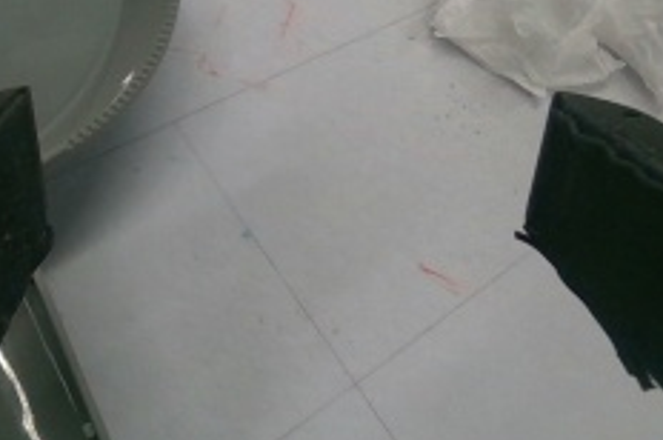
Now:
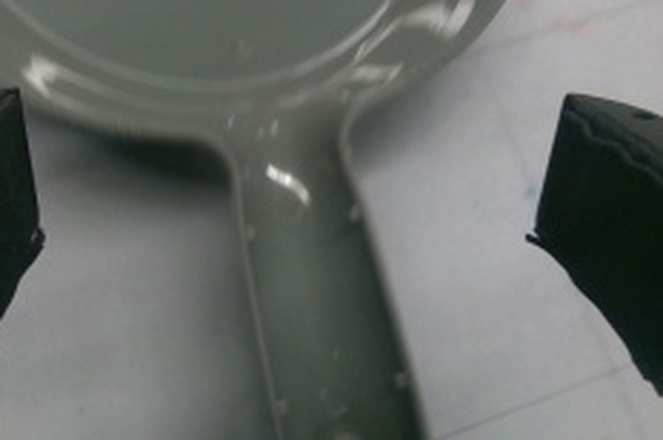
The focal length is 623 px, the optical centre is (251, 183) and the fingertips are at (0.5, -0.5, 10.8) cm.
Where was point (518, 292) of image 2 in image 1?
[251, 331]
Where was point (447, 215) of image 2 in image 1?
[169, 273]
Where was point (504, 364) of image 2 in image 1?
[249, 404]
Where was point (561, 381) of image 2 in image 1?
[309, 406]
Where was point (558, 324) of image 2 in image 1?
[296, 351]
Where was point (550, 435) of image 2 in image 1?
out of view
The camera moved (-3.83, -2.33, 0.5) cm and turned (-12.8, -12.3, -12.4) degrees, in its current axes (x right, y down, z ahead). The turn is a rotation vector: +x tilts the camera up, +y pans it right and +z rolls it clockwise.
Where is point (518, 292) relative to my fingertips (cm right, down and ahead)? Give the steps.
In image 1: (251, 331)
Lens distortion: small
Without the rotation = (251, 331) rotated by (12.8, 12.3, 12.4) degrees = (368, 202)
Disparity in x = 368 − 518 = -150 px
Pixels from centre = 368 − 251 = 117 px
Depth = (focal length × move right − pixels from centre × move ahead) ÷ disparity = (623 × (-3.83) − 117 × 0.5) ÷ (-150) = (-2386.09 − 58.5) ÷ (-150) = -2444.59 ÷ (-150) = 16.3 cm
Right of the camera = (x − centre x) × depth ÷ focal length = (518 − 251) × 16.3 ÷ 623 = 7.0 cm
Down from the camera = (y − centre y) × depth ÷ focal length = (292 − 183) × 16.3 ÷ 623 = 2.9 cm
From the fingertips = (right, down, depth) − fingertips = (7.0, 2.9, 16.3) − (0.5, -0.5, 10.8) = (6.5, 3.4, 5.5) cm
Between the fingers? no
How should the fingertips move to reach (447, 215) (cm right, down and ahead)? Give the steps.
In image 1: (169, 273)
Lens distortion: small
Without the rotation = (169, 273) rotated by (12.8, 12.3, 12.4) degrees = (301, 128)
Disparity in x = 301 − 447 = -146 px
Pixels from centre = 301 − 251 = 50 px
Depth = (focal length × move right − pixels from centre × move ahead) ÷ disparity = (623 × (-3.83) − 50 × 0.5) ÷ (-146) = (-2386.09 − 25) ÷ (-146) = -2411.09 ÷ (-146) = 16.5 cm
Right of the camera = (x − centre x) × depth ÷ focal length = (447 − 251) × 16.5 ÷ 623 = 5.2 cm
Down from the camera = (y − centre y) × depth ÷ focal length = (215 − 183) × 16.5 ÷ 623 = 0.8 cm
From the fingertips = (right, down, depth) − fingertips = (5.2, 0.8, 16.5) − (0.5, -0.5, 10.8) = (4.7, 1.3, 5.7) cm
Between the fingers? no
